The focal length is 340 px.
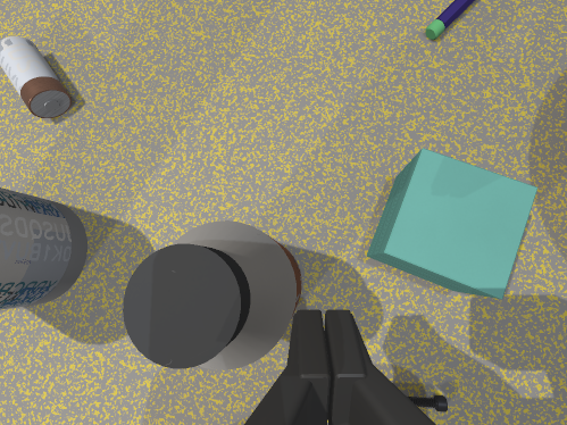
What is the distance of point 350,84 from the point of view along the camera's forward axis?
0.222 m

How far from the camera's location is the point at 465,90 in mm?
215

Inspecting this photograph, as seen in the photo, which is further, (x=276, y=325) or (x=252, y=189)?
(x=252, y=189)

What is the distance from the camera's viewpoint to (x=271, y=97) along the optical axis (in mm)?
226

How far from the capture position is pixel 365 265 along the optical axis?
7.99 inches

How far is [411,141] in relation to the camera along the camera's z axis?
0.213m

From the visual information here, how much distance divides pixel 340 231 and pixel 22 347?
0.699 ft

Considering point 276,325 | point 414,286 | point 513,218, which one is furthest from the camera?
point 414,286

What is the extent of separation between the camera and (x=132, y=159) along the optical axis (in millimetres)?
227

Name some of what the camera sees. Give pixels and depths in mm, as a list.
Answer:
- bolt [431, 402]: 183 mm
- bottle [213, 298]: 83 mm
- battery [32, 77]: 215 mm
- cube [453, 224]: 151 mm

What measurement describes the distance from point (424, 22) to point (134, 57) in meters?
0.202

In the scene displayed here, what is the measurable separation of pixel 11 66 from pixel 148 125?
9.0 cm

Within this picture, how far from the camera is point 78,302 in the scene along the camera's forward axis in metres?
0.214

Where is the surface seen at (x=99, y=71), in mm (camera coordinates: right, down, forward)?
(-131, -101, 240)

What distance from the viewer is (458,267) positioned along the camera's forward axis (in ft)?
0.485

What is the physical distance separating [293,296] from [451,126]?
0.162m

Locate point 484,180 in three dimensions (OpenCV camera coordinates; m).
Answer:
(0.091, -0.015, 0.153)

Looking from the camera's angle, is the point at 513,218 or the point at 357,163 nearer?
the point at 513,218
